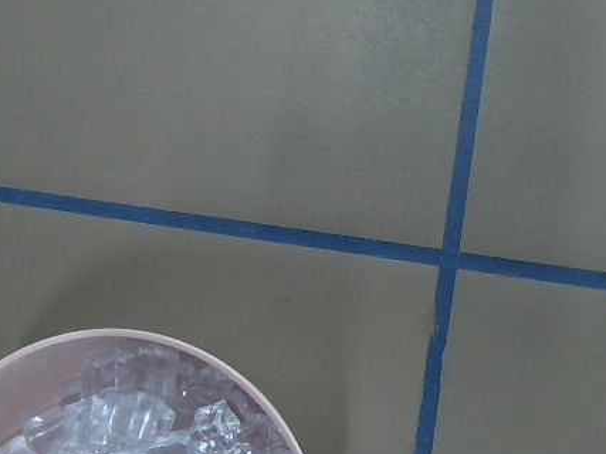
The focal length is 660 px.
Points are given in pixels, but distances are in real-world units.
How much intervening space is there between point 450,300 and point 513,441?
0.086m

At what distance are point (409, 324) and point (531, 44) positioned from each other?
7.18 inches

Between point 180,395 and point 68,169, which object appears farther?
point 68,169

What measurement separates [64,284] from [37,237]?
0.035 metres

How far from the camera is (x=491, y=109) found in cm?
39.0

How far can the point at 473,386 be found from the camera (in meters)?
0.376

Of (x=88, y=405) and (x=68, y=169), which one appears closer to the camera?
(x=88, y=405)

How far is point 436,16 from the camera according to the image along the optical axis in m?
0.399

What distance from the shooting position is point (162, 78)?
1.365 ft

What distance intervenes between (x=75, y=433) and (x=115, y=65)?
22.5 centimetres

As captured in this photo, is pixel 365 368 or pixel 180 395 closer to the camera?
pixel 180 395

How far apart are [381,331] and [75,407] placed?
0.171 m

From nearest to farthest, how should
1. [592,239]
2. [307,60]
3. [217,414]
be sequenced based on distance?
[217,414], [592,239], [307,60]

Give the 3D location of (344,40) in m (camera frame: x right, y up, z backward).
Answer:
(0.025, 0.116, -0.405)

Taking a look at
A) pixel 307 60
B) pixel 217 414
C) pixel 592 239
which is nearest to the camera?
pixel 217 414

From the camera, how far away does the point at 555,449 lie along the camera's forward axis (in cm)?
36.8

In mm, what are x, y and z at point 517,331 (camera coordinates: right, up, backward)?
(123, -60, -376)

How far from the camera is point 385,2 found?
404 millimetres

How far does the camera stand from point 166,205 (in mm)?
408

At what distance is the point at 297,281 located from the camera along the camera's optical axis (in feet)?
1.291

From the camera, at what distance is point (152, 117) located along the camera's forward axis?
16.31 inches

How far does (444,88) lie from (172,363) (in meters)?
0.224

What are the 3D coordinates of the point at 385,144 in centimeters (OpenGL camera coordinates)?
(5.0, 5.0, -39.5)
